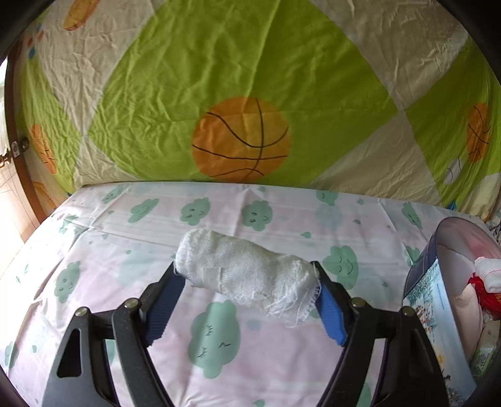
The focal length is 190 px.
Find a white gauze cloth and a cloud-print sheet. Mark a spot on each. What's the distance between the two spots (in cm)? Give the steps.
White gauze cloth: pixel (279, 284), depth ≈ 8.7 cm
Cloud-print sheet: pixel (113, 238), depth ≈ 23.0 cm
Offset in the image plane ≈ 20.7 cm
Depth offset = 23.0 − 8.7 = 14.3 cm
Straight-line distance = √(offset in the image plane² + depth offset²) = √(20.7² + 14.3²) = 25.2 cm
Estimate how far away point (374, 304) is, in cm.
14.5
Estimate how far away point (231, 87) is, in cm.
20.9
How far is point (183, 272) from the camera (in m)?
0.10
